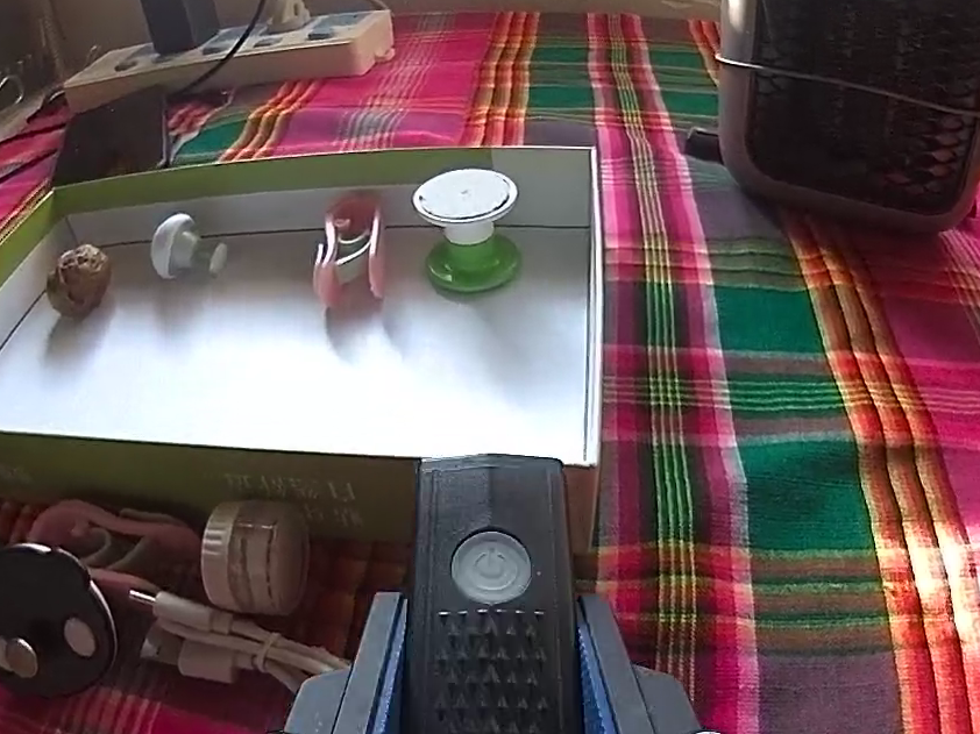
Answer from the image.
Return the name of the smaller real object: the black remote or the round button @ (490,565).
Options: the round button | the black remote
the round button

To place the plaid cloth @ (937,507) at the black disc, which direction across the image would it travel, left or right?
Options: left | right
left

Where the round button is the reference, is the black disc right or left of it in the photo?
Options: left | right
left

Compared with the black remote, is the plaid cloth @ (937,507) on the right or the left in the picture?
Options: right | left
right

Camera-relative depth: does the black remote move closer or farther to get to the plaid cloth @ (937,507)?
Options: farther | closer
farther

